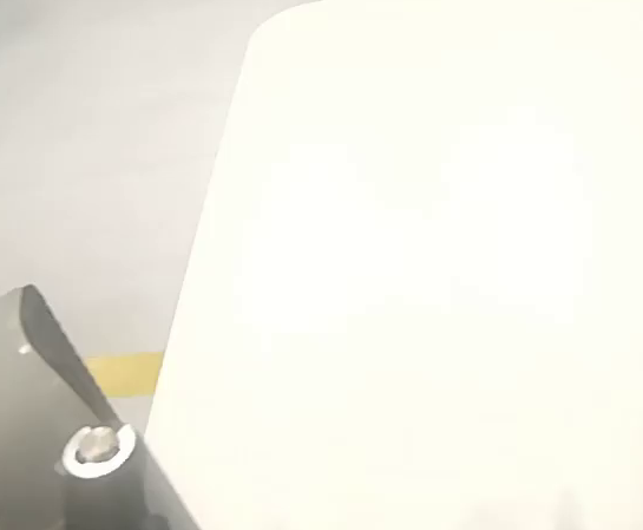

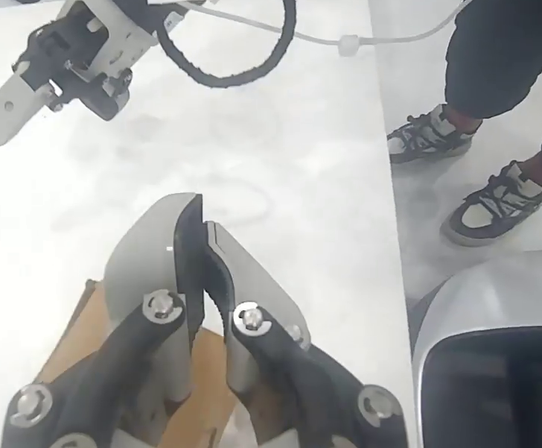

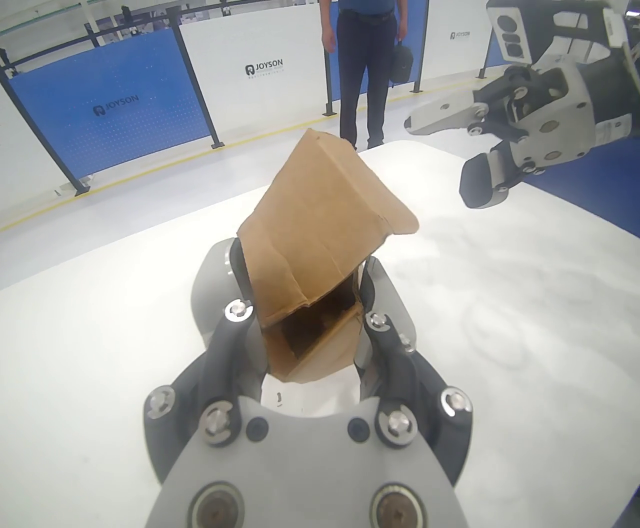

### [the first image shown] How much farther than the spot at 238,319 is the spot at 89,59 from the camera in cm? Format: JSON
{"estimate_cm": 212.6}

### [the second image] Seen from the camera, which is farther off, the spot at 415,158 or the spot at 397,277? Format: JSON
{"estimate": "spot at 415,158"}

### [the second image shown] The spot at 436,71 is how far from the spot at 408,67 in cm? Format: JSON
{"estimate_cm": 9.8}

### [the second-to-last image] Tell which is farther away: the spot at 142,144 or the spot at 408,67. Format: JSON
{"estimate": "spot at 408,67"}

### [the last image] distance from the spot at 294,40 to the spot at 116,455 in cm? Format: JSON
{"estimate_cm": 329.5}

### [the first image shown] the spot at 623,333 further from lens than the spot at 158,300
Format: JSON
{"estimate": false}

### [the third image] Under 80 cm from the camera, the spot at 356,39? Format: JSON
{"estimate": false}

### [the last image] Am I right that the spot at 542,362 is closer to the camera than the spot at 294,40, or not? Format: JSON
{"estimate": true}

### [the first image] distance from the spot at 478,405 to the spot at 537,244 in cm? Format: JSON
{"estimate_cm": 10.3}

